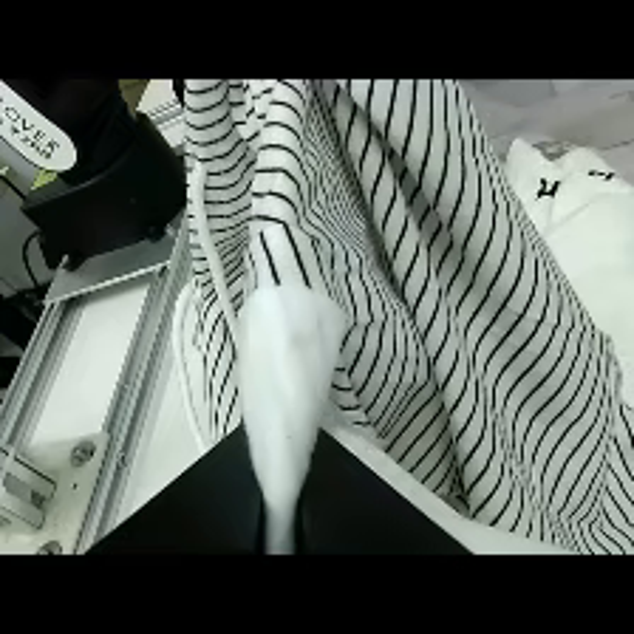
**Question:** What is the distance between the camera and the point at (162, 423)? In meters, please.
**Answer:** 0.473 m

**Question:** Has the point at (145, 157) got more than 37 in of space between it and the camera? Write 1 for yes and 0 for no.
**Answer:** 0

